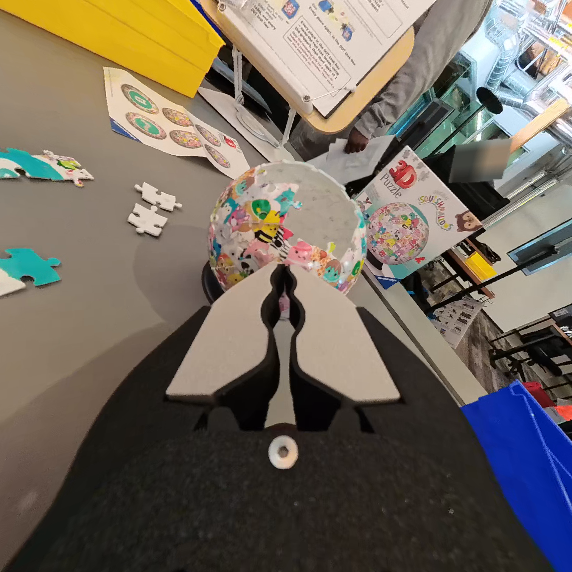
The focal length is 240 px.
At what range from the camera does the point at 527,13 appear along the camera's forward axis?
10.316ft

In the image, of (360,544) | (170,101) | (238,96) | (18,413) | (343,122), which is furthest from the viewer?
(238,96)

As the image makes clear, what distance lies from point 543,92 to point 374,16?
5.49 m

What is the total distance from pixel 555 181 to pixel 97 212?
7.01 m

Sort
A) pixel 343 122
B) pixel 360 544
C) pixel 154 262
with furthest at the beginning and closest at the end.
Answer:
pixel 343 122 → pixel 154 262 → pixel 360 544

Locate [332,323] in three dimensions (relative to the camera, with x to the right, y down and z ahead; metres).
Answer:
(0.017, 0.014, 0.087)

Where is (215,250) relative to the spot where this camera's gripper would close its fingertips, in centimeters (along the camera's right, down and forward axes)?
(-4.6, -1.3, 1.5)

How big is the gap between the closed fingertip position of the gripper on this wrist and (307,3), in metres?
0.53

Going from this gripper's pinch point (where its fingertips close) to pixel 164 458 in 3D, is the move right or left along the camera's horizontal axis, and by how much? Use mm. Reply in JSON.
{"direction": "left", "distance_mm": 24}

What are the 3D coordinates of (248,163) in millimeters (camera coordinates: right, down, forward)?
(-69, -223, 438)

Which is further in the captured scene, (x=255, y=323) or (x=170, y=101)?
(x=170, y=101)

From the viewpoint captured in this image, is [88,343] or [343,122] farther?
[343,122]

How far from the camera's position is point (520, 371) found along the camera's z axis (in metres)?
3.66

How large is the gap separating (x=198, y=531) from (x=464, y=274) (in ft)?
8.72

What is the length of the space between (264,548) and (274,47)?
0.58m

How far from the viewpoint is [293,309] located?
10.1cm

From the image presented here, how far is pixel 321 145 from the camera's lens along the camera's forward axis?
1400 millimetres

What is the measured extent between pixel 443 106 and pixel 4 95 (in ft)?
6.78

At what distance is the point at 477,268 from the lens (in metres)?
1.95

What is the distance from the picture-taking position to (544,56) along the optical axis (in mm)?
3663

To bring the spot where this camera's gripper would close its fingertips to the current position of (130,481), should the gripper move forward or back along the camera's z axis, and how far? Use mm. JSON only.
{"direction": "back", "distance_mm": 98}

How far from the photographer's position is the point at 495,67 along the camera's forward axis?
3.90 meters

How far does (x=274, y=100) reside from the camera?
4.096 feet

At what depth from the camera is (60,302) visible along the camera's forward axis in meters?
0.14

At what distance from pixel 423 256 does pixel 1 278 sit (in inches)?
20.59

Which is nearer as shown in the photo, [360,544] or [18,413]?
[360,544]

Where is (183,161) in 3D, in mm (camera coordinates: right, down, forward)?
(-132, -160, 309)
